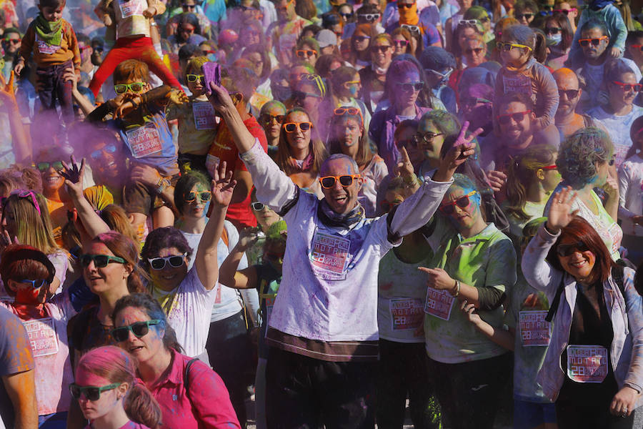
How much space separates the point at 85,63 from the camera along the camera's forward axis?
19406 millimetres

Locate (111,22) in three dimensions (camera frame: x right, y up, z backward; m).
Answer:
(-2.04, 1.86, -16.52)

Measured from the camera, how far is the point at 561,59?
1672cm

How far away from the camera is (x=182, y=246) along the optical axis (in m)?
8.30

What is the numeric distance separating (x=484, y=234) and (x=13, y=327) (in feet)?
9.11

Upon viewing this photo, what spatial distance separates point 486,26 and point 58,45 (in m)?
5.24

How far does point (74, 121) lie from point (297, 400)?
6140mm

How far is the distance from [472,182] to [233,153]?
2.86m

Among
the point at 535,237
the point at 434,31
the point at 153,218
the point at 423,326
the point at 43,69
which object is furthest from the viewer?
the point at 434,31

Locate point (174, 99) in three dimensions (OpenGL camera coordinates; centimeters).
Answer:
(-103, 81, -1191)

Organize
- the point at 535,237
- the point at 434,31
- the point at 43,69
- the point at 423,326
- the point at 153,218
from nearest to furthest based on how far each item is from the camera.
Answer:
1. the point at 535,237
2. the point at 423,326
3. the point at 153,218
4. the point at 43,69
5. the point at 434,31

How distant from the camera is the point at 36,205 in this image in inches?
375

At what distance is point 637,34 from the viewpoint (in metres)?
16.3

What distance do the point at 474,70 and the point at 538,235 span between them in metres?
7.63

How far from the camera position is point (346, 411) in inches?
303

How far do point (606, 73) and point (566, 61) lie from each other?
6.32ft

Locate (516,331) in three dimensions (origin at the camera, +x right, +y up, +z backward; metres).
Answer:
(1.00, -0.60, -8.72)

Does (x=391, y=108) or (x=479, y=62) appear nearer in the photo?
(x=391, y=108)

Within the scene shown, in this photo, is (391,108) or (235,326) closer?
(235,326)

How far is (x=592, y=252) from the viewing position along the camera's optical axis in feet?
25.2

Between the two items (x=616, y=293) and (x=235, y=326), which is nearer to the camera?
(x=616, y=293)

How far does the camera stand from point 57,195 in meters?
11.8

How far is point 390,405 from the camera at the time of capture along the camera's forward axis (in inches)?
362
